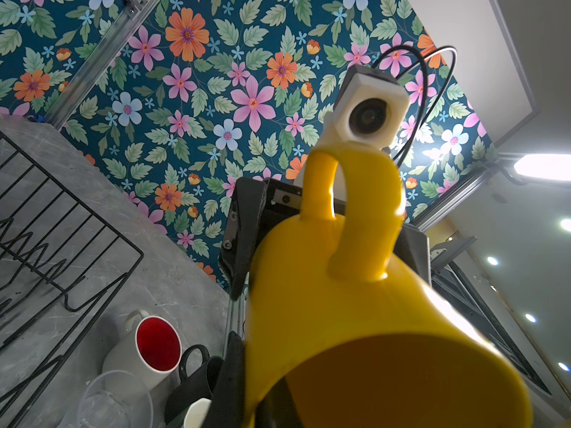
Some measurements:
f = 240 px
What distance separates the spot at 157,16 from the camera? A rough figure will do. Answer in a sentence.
That's 62 cm.
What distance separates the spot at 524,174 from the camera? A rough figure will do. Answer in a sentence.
That's 77 cm.
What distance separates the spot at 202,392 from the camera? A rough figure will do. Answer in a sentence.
That's 34 cm.
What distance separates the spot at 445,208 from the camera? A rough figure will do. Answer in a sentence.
That's 88 cm.
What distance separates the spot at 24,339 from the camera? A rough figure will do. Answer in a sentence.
That's 26 cm.
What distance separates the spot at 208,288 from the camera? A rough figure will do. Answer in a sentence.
That's 71 cm.
